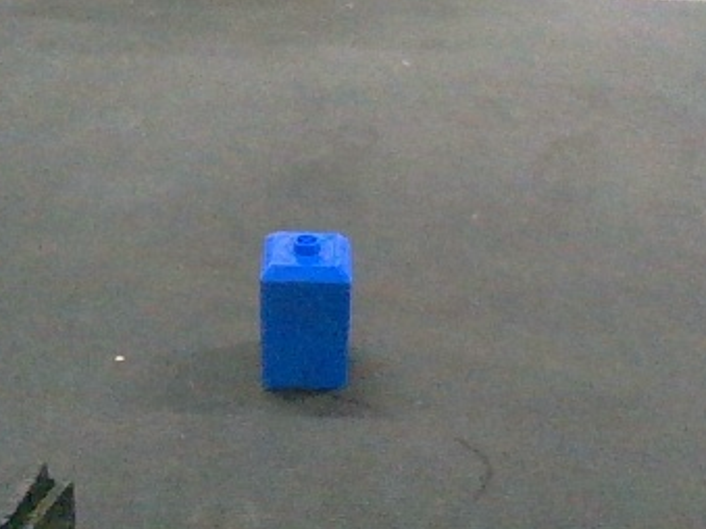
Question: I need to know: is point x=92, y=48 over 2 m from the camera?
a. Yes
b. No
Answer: b

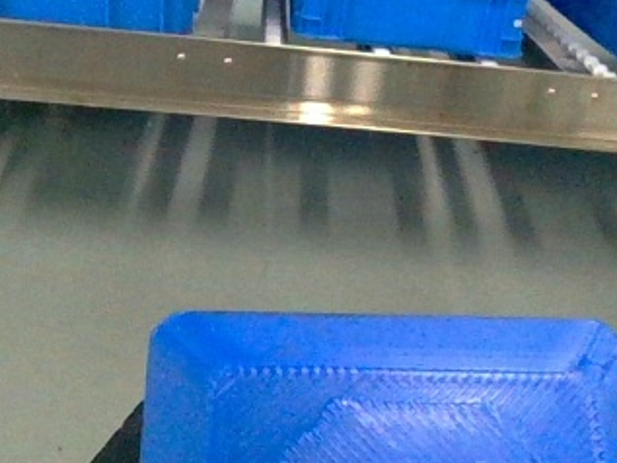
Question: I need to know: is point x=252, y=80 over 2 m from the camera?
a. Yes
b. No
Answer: b

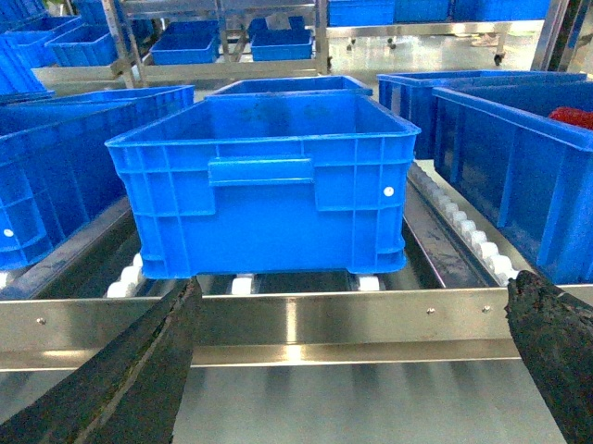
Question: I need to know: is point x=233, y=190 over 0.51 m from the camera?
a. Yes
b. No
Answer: b

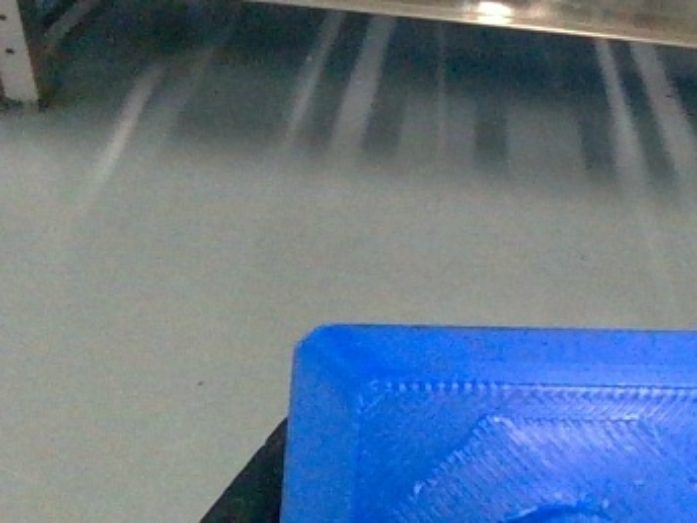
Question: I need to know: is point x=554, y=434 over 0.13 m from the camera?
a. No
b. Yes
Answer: a

